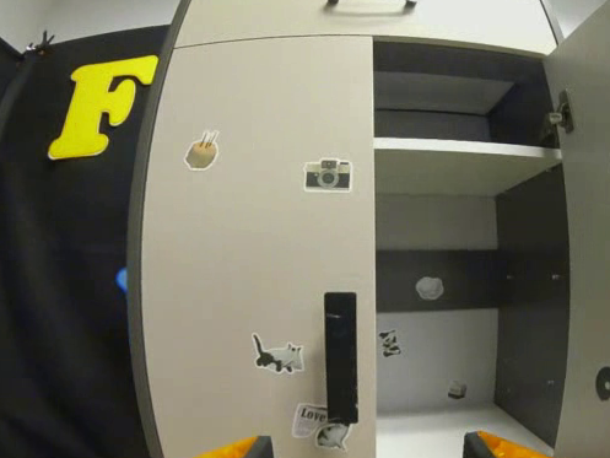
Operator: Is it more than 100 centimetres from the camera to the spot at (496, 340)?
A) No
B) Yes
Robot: A) No
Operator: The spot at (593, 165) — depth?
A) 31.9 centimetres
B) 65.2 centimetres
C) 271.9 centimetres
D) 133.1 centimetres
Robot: A) 31.9 centimetres
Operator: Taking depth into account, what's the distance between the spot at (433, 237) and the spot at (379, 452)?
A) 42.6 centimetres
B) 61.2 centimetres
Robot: A) 42.6 centimetres
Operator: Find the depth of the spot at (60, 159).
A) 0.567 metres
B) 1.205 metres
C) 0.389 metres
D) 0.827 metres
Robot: D) 0.827 metres
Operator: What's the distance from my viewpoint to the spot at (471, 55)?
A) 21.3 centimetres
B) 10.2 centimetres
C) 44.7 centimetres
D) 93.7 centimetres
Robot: C) 44.7 centimetres
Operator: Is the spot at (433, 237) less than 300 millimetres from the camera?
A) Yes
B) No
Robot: B) No
